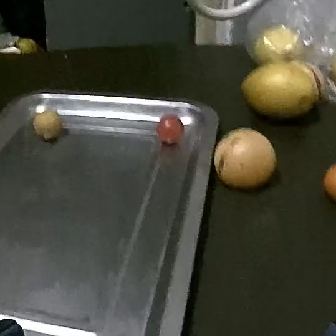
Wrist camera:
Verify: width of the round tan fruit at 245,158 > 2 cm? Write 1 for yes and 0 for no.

1

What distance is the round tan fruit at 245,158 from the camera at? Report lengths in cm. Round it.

Roughly 34 cm.

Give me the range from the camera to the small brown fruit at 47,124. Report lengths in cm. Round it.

Roughly 40 cm.

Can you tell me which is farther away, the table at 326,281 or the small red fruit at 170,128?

The small red fruit.

